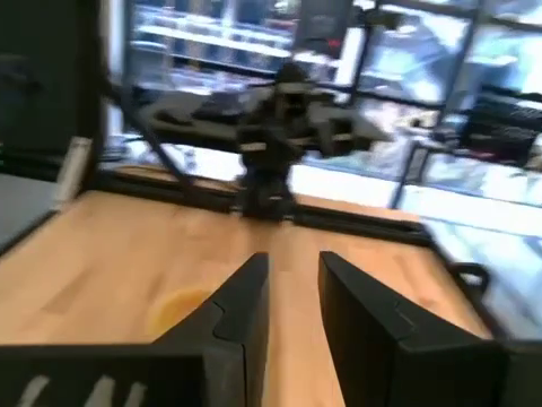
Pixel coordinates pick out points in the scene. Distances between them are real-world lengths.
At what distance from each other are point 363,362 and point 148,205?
720 millimetres

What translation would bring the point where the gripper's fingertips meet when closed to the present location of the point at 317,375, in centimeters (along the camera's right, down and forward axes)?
(4.7, 18.5, 32.1)

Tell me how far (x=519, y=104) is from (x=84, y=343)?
2545 millimetres

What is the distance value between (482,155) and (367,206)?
179.9 cm

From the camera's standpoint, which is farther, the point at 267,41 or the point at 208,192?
the point at 267,41

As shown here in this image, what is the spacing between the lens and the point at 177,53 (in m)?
3.443

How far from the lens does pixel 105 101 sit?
698mm

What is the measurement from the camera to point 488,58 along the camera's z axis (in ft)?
11.222

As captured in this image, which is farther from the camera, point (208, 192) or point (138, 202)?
point (208, 192)

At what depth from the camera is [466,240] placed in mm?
3137

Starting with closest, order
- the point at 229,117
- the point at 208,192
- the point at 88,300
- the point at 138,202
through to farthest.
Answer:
1. the point at 88,300
2. the point at 138,202
3. the point at 208,192
4. the point at 229,117

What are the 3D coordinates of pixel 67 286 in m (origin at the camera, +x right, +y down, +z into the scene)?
(-0.275, 0.112, 0.483)

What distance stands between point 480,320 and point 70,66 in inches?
34.86

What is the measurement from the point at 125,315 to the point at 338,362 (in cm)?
43.3

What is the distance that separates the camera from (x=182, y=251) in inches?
24.17

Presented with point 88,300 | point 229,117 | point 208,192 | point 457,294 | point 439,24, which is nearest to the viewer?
point 88,300

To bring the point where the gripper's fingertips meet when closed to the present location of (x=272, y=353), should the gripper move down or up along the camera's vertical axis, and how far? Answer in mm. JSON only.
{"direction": "down", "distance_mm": 165}

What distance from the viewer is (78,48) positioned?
638 millimetres

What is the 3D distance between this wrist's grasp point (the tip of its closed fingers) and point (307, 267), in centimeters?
54.5

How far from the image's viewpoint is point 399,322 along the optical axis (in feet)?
0.211

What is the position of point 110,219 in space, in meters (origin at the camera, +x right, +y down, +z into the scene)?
(-0.295, 0.030, 0.661)

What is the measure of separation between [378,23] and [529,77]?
9.882 feet

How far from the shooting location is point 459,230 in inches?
130.59

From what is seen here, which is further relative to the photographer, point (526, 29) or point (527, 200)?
point (527, 200)

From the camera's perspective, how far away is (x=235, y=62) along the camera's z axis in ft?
11.377

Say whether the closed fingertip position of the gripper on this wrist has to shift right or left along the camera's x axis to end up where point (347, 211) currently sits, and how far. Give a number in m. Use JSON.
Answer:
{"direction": "right", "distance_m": 0.171}

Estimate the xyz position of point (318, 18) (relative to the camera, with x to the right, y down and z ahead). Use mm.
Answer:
(153, -588, 1163)
